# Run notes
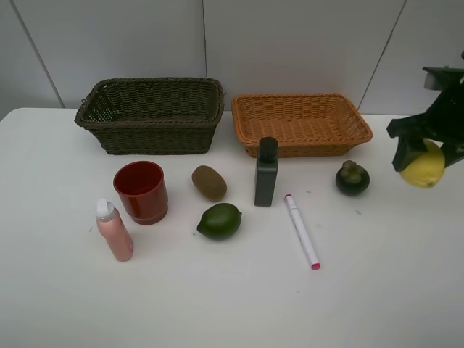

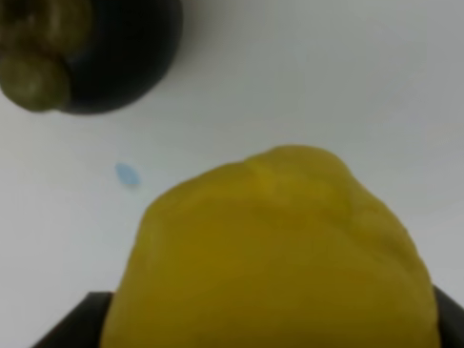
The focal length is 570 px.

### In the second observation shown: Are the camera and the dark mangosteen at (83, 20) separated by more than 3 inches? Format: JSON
{"estimate": true}

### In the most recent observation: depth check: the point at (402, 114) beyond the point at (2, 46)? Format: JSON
{"estimate": true}

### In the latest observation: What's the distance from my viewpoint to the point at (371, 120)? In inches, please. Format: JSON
{"estimate_in": 9.0}

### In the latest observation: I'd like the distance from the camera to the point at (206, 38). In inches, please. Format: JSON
{"estimate_in": 8.8}

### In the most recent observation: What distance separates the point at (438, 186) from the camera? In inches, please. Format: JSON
{"estimate_in": 9.3}

